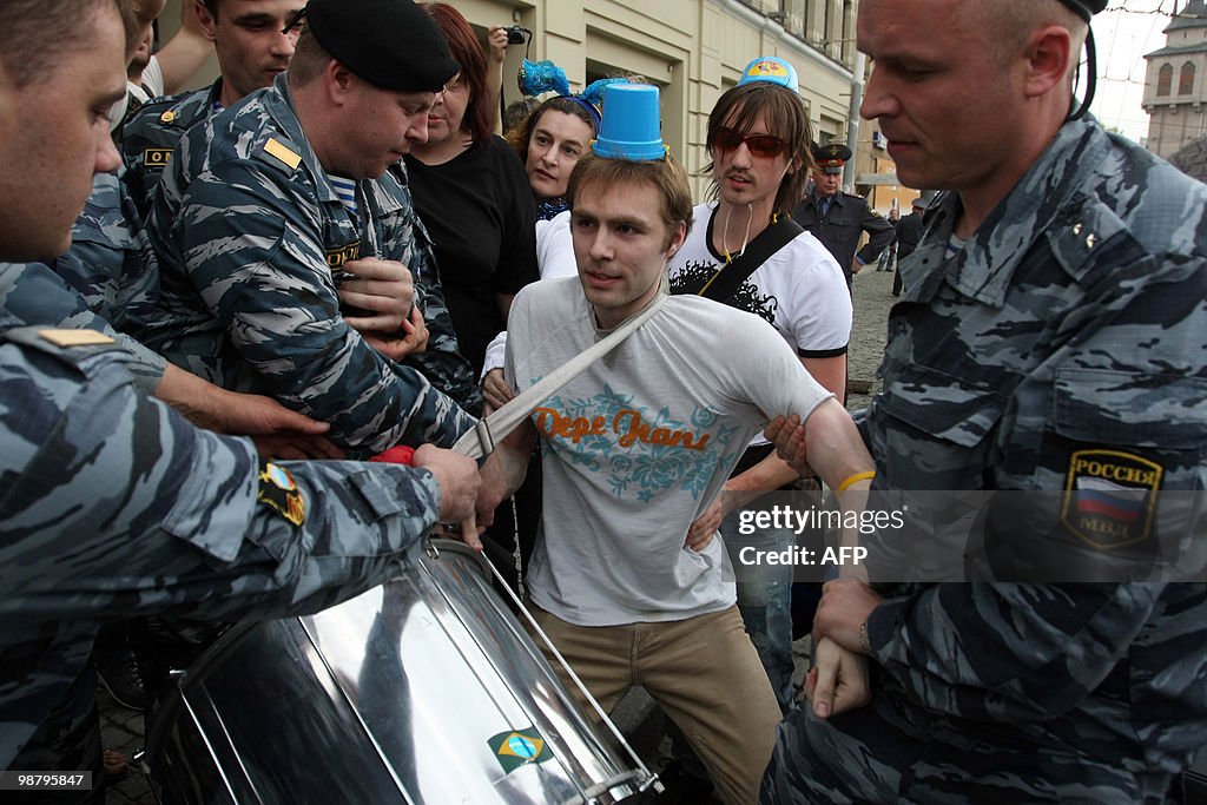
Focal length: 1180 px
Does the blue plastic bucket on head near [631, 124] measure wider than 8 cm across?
yes
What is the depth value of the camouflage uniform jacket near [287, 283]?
about 153 cm
